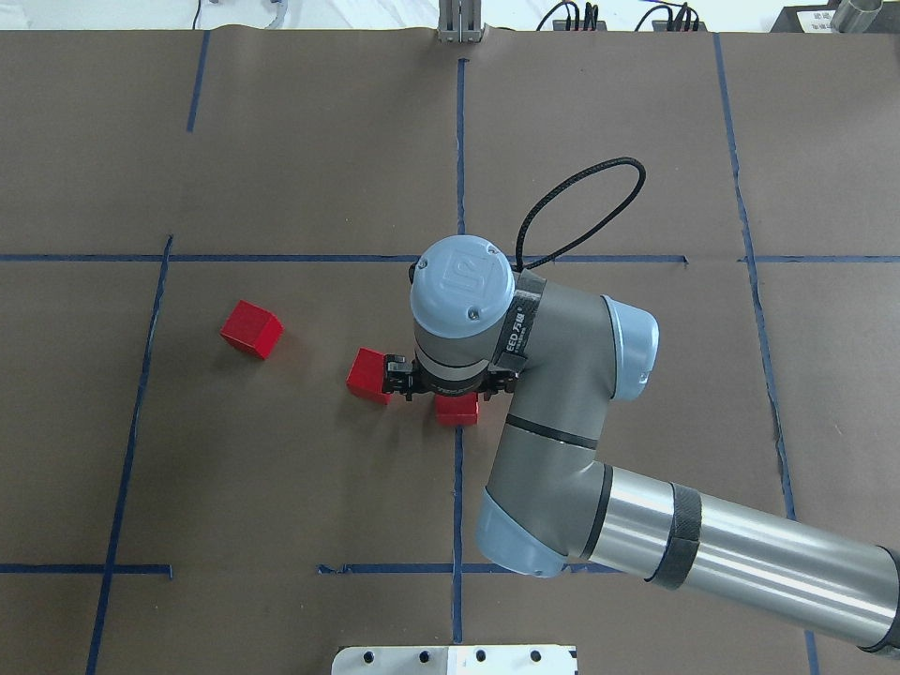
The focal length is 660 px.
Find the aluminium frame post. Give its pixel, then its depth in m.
(458, 21), 0.990 m
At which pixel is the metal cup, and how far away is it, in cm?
(850, 16), 107.8 cm
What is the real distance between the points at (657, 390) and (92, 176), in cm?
84.0
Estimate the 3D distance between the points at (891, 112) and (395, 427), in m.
0.870
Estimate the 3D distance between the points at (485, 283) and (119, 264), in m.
0.644
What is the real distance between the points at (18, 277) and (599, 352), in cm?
81.4
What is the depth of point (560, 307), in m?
0.497
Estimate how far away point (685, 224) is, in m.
0.924
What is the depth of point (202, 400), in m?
0.824
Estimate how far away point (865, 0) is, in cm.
107.6
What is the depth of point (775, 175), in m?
0.946
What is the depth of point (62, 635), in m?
0.728
